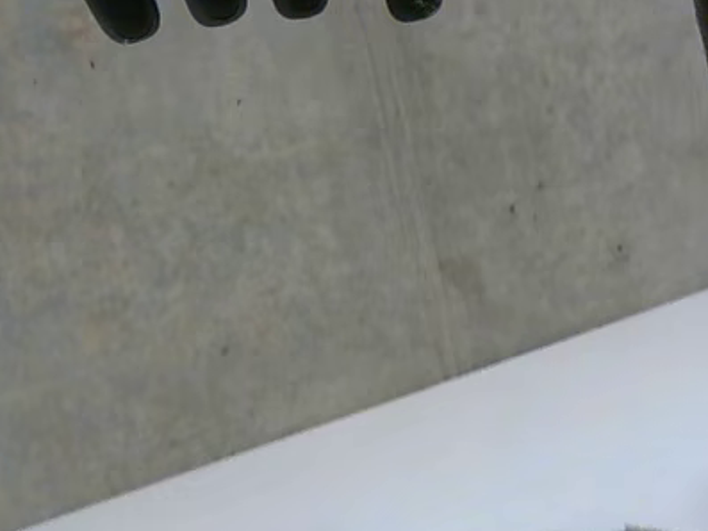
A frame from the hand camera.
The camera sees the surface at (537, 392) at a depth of 64.2 cm.
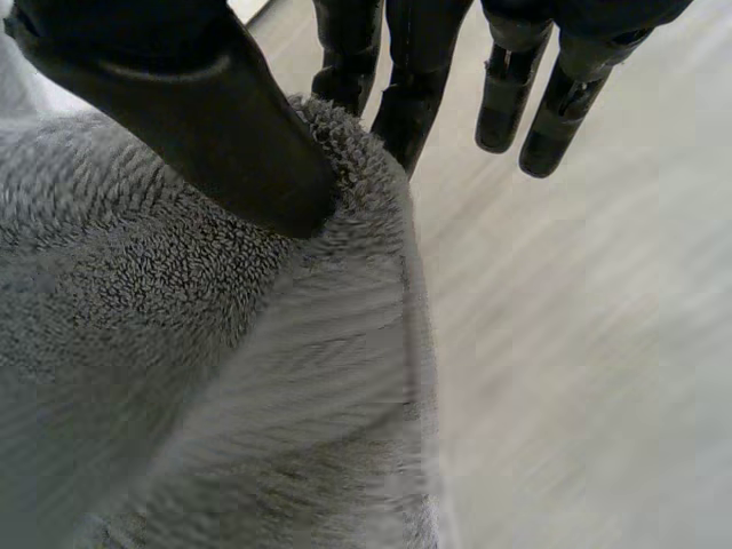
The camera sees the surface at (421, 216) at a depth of 62.4 cm.
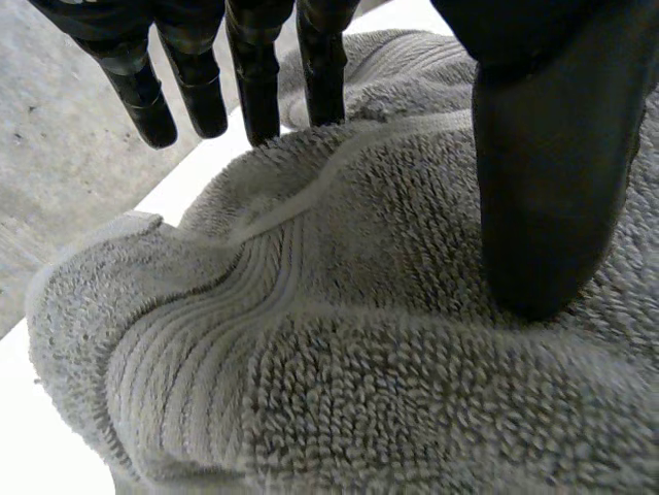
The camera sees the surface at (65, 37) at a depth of 53.1 cm.
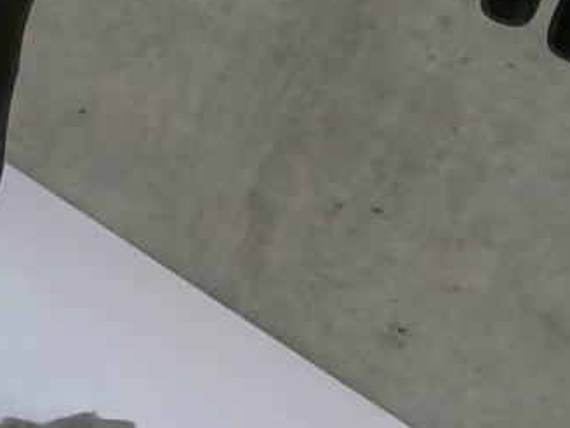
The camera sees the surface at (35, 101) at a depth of 79.3 cm.
